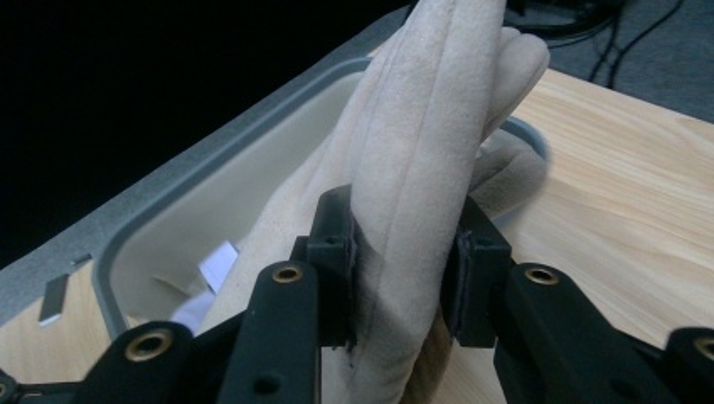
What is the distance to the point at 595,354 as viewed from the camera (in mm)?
50

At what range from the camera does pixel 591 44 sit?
4.097 feet

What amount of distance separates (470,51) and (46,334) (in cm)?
42.8

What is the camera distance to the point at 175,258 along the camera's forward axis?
29.9 centimetres

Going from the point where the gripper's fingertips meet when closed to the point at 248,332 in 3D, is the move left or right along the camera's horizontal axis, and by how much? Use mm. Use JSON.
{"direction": "left", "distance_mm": 25}

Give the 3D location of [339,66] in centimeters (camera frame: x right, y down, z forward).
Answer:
(-1.5, -11.7, 31.6)

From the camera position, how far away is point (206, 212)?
0.982 ft

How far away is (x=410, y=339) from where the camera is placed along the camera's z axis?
0.084 metres

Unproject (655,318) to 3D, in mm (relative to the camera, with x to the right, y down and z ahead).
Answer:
(187, 73, 226)

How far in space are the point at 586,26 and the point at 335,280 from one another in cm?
161.9

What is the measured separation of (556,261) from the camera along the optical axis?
26.0cm

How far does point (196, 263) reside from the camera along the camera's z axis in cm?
31.5

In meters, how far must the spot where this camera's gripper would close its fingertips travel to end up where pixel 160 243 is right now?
0.238

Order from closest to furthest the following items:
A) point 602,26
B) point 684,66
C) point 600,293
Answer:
point 600,293
point 684,66
point 602,26

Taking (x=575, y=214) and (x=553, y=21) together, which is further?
(x=553, y=21)

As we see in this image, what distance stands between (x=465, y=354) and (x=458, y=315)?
18.3cm

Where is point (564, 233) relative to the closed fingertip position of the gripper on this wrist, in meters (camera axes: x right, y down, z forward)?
(0.147, 0.017, 0.159)

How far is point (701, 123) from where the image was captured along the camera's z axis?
0.974 feet

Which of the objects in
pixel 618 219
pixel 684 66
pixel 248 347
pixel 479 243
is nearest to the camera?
pixel 248 347

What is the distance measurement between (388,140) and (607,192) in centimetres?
27.2

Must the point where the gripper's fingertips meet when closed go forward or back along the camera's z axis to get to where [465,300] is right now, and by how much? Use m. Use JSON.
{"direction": "back", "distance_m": 0.034}

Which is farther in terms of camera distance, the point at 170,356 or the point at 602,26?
the point at 602,26

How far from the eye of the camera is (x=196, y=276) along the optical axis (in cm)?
32.1

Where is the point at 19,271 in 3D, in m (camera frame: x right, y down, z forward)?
(-1.202, 0.251, 1.297)

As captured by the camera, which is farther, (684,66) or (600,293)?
(684,66)

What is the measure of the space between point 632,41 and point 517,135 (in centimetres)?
137.7
